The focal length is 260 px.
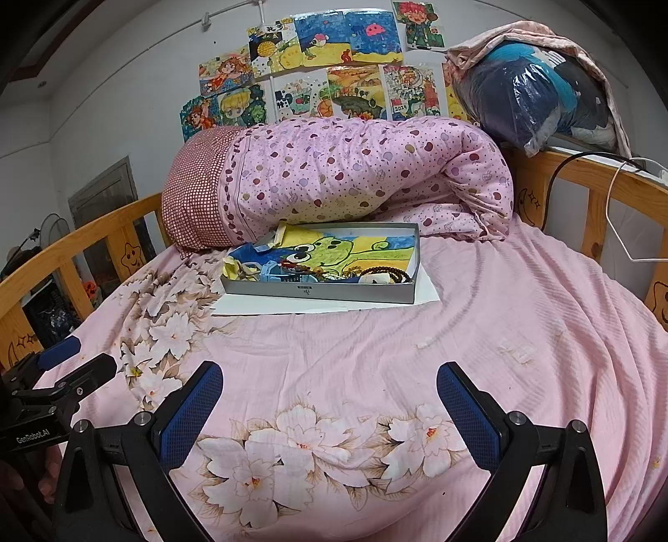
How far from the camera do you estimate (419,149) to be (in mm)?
428

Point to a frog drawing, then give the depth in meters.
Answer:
(334, 250), 0.537 meters

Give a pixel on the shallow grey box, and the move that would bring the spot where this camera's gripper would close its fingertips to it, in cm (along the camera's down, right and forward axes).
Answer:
(317, 292), offset (-3.3, -1.9, 25.9)

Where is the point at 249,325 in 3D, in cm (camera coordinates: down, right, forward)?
(5.2, -11.9, 36.4)

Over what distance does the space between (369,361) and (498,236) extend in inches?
15.61

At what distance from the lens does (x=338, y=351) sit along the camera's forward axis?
29.4cm

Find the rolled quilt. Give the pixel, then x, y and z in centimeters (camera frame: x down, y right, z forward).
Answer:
(355, 175), at (-23.0, 5.2, 47.6)

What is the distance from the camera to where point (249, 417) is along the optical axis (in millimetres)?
228

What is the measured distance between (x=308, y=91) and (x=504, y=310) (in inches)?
48.78

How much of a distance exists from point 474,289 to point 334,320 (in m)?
0.21

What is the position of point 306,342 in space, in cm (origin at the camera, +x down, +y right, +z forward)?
(6.6, -2.9, 31.6)

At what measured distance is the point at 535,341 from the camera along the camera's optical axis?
0.712ft

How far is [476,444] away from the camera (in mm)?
65

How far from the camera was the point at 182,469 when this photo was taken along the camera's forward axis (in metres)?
0.17

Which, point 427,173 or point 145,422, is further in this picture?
point 427,173

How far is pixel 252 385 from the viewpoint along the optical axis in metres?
0.27

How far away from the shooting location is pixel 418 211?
1.755 ft

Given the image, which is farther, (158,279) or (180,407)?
(158,279)

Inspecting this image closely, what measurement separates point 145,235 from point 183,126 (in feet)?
2.63
